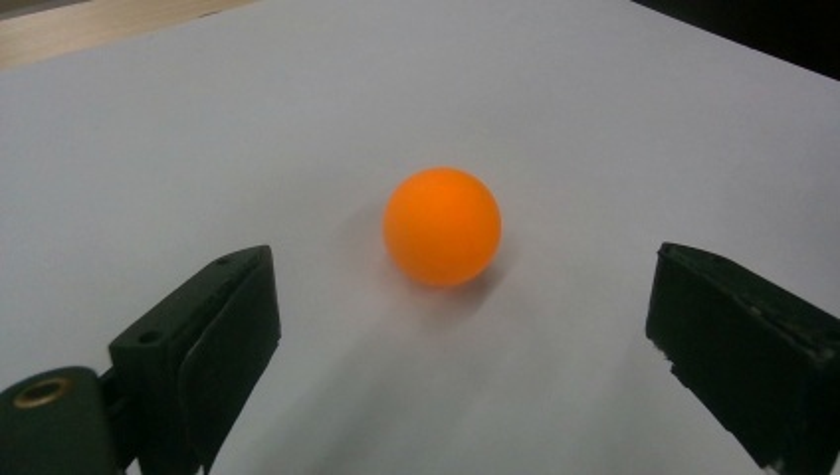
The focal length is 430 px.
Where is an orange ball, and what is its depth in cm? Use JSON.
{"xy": [442, 226], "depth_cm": 13.1}
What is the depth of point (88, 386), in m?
0.056
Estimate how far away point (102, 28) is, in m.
0.277
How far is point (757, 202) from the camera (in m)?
0.203
